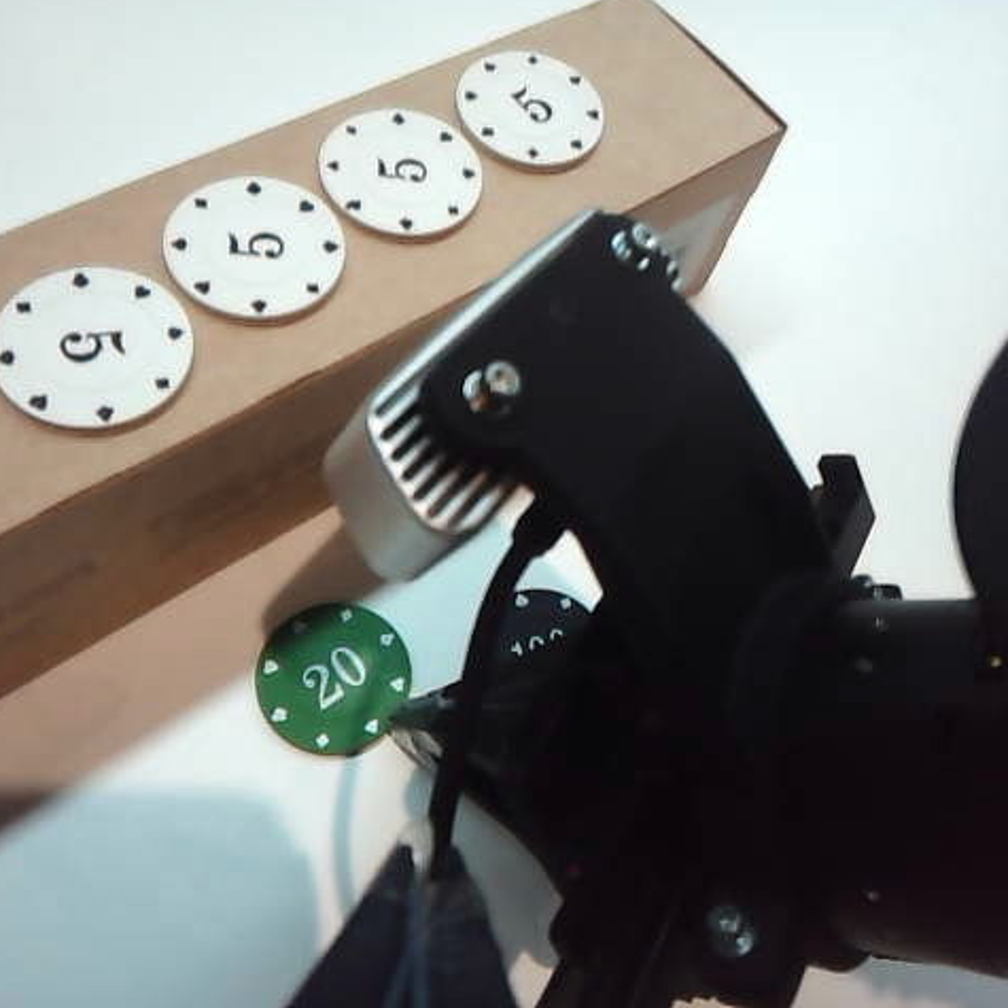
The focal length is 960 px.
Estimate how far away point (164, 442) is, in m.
0.192
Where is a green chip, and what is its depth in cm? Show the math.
Pixel: (332, 673)
Edges: (293, 744), (370, 612)
Apparent size = √((370 − 293)² + (744 − 612)²) = 153 px
True size ≈ 3.8 cm
Depth = focal length × true size / apparent size = 960 × 3.8 / 153 = 23.8 cm
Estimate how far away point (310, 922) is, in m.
0.220
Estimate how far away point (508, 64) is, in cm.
25.1
